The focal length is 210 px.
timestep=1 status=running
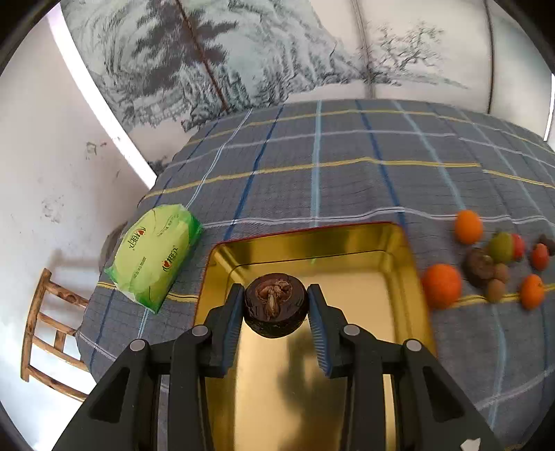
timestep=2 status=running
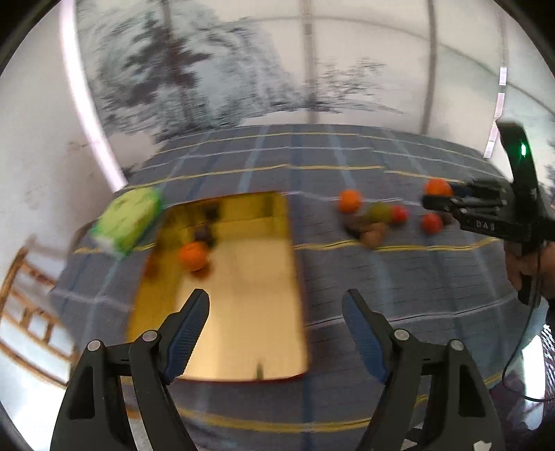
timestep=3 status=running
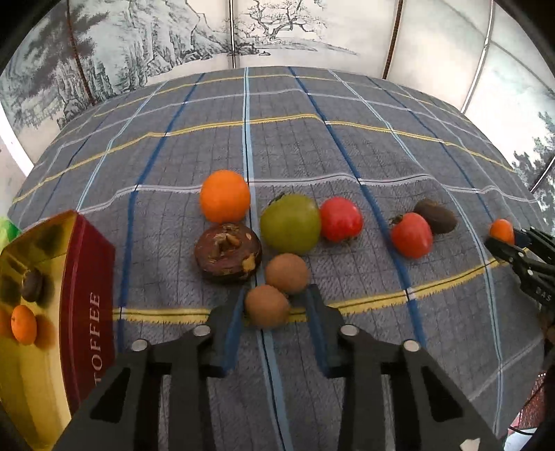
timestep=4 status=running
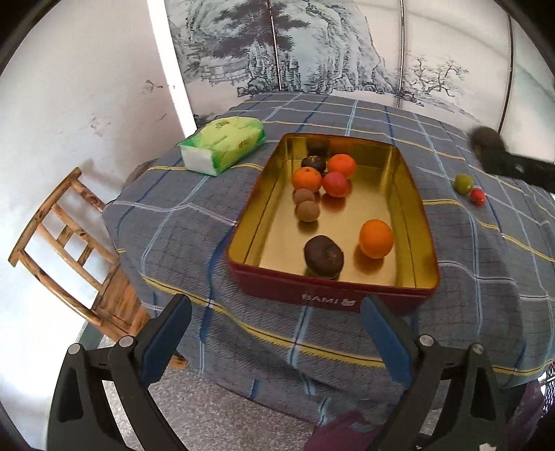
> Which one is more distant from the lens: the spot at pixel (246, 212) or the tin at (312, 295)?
The spot at pixel (246, 212)
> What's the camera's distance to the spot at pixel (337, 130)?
41 cm
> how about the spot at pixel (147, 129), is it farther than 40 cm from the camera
Yes
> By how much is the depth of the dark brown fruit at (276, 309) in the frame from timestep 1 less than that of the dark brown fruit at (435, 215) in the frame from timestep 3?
4 cm
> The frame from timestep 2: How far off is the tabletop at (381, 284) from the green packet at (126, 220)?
39 cm
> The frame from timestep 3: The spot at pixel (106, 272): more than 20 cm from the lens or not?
No
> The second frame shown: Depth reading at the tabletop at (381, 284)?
23 cm
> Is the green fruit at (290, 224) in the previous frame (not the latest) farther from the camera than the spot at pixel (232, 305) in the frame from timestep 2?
No
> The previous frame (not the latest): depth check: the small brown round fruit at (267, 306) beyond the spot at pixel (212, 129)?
No
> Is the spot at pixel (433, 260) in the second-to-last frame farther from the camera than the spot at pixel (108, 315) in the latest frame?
No
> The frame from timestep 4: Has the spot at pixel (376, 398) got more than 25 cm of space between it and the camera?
No
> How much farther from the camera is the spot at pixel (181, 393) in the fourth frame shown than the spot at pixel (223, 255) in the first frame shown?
39 cm
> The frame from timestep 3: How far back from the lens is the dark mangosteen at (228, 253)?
12 cm
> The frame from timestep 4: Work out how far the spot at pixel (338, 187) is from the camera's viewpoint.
25 cm
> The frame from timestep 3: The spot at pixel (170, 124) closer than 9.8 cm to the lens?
No
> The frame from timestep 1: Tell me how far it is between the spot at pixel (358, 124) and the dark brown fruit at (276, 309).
41 cm
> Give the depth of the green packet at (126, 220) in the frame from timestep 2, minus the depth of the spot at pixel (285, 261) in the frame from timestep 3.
17 cm
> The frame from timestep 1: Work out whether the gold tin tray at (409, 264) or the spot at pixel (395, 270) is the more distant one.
The spot at pixel (395, 270)
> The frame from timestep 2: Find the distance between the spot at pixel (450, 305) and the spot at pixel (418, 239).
11 cm
